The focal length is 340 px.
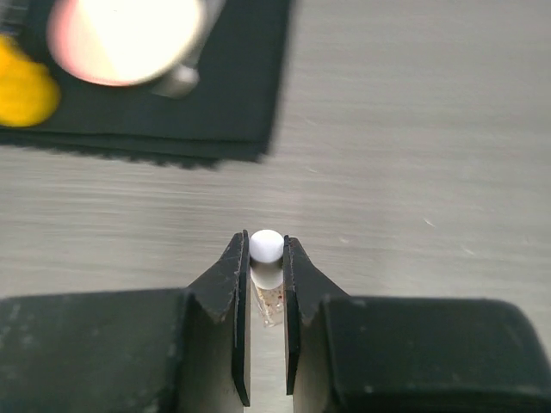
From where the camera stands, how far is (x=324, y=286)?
9.1cm

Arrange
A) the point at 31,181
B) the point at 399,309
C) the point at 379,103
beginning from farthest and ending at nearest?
1. the point at 31,181
2. the point at 379,103
3. the point at 399,309

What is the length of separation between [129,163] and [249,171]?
0.16 meters

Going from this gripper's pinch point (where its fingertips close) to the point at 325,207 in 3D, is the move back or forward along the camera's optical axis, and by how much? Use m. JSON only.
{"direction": "forward", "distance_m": 0.236}

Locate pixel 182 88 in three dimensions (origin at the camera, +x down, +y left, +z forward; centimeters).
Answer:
(-15.4, 12.4, 43.9)

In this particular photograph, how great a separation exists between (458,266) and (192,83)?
38.6 centimetres

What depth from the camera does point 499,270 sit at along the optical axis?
347 millimetres

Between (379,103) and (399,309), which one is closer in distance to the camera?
(399,309)

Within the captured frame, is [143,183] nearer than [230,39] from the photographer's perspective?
Yes

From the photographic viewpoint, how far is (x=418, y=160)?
0.39 m

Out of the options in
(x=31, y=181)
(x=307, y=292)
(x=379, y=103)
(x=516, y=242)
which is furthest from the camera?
(x=31, y=181)

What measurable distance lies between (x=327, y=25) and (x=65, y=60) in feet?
1.20

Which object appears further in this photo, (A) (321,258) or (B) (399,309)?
(A) (321,258)

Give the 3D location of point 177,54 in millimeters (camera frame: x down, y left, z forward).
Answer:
(-203, 132, 448)

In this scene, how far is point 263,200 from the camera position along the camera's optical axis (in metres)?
0.40

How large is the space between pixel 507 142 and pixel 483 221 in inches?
3.95

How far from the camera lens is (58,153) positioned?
0.45m

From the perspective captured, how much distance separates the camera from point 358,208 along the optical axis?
1.249 feet

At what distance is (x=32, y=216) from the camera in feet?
1.39

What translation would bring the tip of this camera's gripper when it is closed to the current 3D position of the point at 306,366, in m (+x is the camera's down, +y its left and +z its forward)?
(0.010, -0.008, -0.092)

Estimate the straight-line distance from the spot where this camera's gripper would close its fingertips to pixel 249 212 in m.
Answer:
0.25

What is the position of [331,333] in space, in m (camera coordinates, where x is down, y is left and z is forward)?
(0.014, -0.006, 0.038)

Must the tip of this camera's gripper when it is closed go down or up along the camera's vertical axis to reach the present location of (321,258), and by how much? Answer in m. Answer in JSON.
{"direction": "down", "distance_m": 0.040}

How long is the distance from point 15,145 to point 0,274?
17.3 cm

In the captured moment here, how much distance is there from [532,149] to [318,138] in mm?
242

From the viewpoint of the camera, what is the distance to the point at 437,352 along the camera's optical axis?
0.101ft

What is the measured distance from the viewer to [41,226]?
16.53 inches
